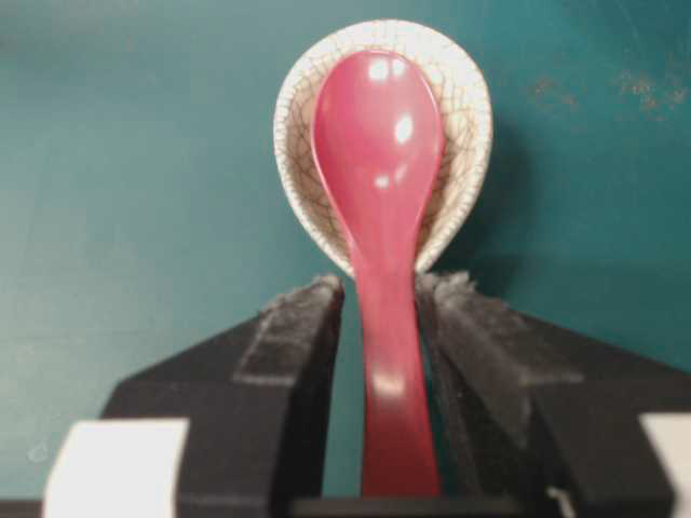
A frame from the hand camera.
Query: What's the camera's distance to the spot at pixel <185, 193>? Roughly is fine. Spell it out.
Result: twenty-three centimetres
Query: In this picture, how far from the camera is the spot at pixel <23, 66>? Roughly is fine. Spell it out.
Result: twenty-seven centimetres
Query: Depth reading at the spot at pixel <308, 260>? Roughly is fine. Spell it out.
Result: twenty-one centimetres
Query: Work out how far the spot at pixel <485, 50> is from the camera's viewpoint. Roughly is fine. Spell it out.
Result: twenty-five centimetres
